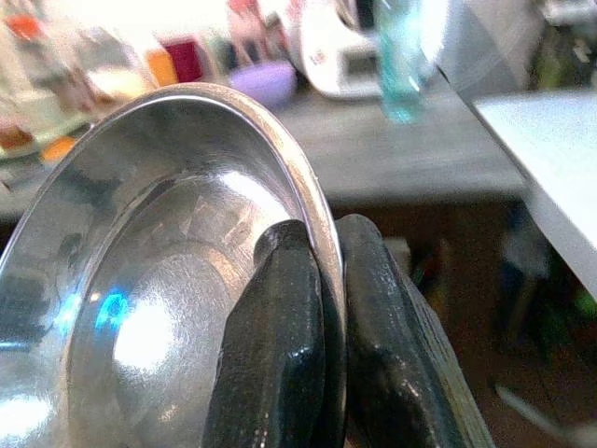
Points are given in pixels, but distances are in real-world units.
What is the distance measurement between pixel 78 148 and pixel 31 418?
0.112 metres

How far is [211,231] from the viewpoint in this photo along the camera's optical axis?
0.146 meters

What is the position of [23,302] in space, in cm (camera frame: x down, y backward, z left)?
(3.7, -16.5, 12.0)

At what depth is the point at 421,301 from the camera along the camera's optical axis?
0.066m

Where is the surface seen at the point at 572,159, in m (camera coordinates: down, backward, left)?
(-0.065, -0.415, -0.301)

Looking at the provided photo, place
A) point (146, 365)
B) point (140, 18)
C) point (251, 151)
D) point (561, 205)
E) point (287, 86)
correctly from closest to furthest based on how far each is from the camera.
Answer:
1. point (251, 151)
2. point (146, 365)
3. point (561, 205)
4. point (287, 86)
5. point (140, 18)

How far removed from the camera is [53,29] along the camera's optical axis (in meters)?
1.066

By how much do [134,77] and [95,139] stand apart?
823 millimetres

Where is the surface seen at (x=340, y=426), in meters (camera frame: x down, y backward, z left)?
(0.036, -0.065, -0.007)

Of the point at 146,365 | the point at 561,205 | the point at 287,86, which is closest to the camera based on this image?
the point at 146,365

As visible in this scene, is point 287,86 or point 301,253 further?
point 287,86

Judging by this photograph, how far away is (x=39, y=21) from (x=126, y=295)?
1.232 m

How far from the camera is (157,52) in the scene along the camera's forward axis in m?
0.809

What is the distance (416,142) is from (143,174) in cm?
44.5

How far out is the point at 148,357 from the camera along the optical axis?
5.73 inches

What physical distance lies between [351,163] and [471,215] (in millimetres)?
167

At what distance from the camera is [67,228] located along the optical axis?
171 mm

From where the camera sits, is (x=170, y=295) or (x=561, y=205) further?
(x=561, y=205)

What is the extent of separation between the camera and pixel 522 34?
908 mm

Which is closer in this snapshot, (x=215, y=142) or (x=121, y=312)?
(x=215, y=142)

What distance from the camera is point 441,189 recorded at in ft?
1.319

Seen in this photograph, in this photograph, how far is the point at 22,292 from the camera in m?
0.165

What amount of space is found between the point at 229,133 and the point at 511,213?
0.368 metres
